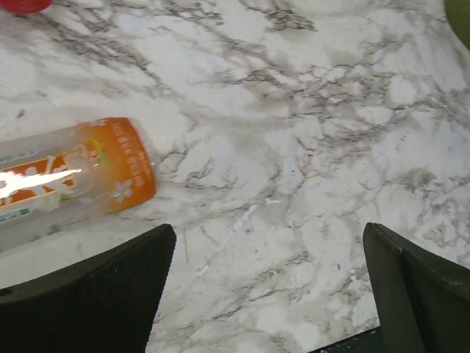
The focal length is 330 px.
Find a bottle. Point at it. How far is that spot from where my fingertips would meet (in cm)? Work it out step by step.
Where the fingertips would meet: at (267, 229), depth ≈ 14.9 cm
Bottle: at (43, 182), depth ≈ 18.8 cm
Ahead = object depth − fingertip depth = 18.8 − 14.9 = 3.9 cm
Right of the fingertips ≈ -13.0 cm
Down from the fingertips ≈ -2.2 cm
Distance = √(ahead² + right² + down²) = √(3.9² + (-13.0)² + (-2.2)²) = 13.7 cm
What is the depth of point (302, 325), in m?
0.378
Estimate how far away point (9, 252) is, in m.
0.227
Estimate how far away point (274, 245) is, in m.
0.356
